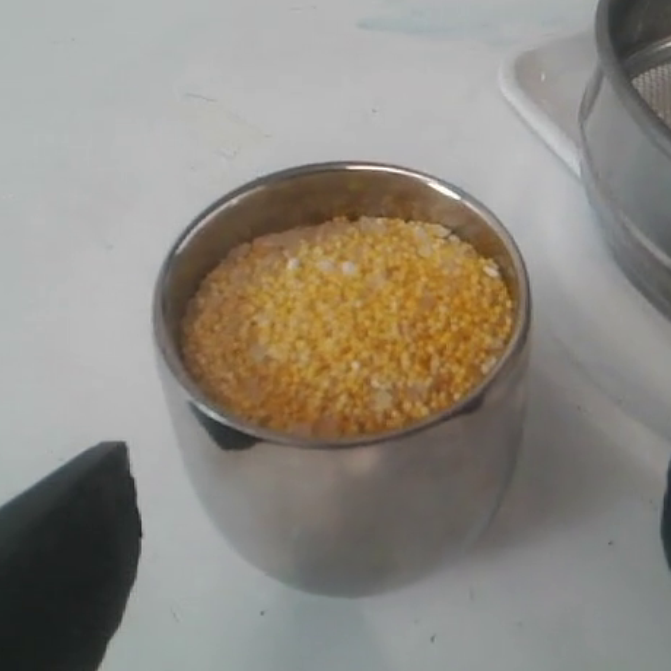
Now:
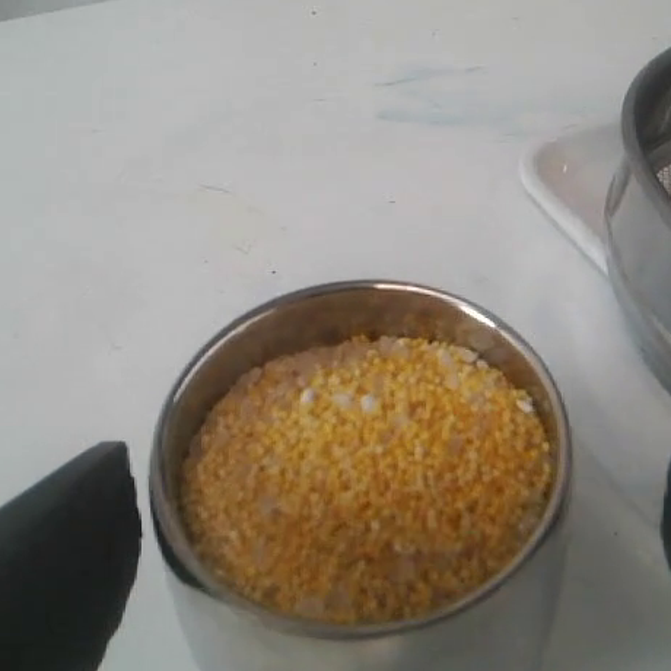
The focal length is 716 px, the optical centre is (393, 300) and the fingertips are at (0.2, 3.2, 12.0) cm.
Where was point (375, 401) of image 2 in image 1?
[355, 266]
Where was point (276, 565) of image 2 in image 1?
[268, 399]
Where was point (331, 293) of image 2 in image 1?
[312, 175]
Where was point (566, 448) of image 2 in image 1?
[526, 302]
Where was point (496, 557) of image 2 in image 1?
[461, 391]
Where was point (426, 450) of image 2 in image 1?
[401, 304]
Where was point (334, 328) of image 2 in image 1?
[317, 211]
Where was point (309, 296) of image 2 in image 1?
[292, 177]
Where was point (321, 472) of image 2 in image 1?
[307, 324]
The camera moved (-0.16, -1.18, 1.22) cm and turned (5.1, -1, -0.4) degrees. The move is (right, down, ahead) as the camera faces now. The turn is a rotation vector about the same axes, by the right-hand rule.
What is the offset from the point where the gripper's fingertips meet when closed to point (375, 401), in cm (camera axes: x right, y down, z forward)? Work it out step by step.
Same point in image 1: (355, 266)
Lens distortion: small
With the camera's turn undone = (355, 266) rotated by (-5.1, 1, 0.4) degrees = (368, 330)
Shift in y = 330 - 401 = -71 px
Pixels from centre = 330 - 300 = 30 px
Depth = (focal length × move down - pixels from centre × move ahead) / shift = (716 × (-1.18) - 30 × 1.22) / (-71) = (-844.88 - 36.6) / (-71) = -881.48 / (-71) = 12.4 cm
Right of the camera = (x - centre x) × depth / focal length = (375 - 393) × 12.4 / 716 = -0.3 cm
Down from the camera = (y - centre y) × depth / focal length = (401 - 300) × 12.4 / 716 = 1.7 cm
Offset = (right, down, depth) - fingertips = (-0.3, 1.7, 12.4) - (0.2, 3.2, 12.0) = (-0.5, -1.5, 0.4) cm
Between the fingers? maybe
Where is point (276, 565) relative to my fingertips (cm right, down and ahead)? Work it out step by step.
Same point in image 1: (268, 399)
Lens distortion: small
With the camera's turn undone = (268, 399) rotated by (-5.1, 1, 0.4) degrees = (278, 464)
Shift in y = 464 - 565 = -101 px
Pixels from centre = 464 - 300 = 164 px
Depth = (focal length × move down - pixels from centre × move ahead) / shift = (716 × (-1.18) - 164 × 1.22) / (-101) = (-844.88 - 200.08) / (-101) = -1044.96 / (-101) = 10.3 cm
Right of the camera = (x - centre x) × depth / focal length = (276 - 393) × 10.3 / 716 = -1.7 cm
Down from the camera = (y - centre y) × depth / focal length = (565 - 300) × 10.3 / 716 = 3.8 cm
Offset = (right, down, depth) - fingertips = (-1.7, 3.8, 10.3) - (0.2, 3.2, 12.0) = (-1.9, 0.6, -1.7) cm
Between the fingers? yes
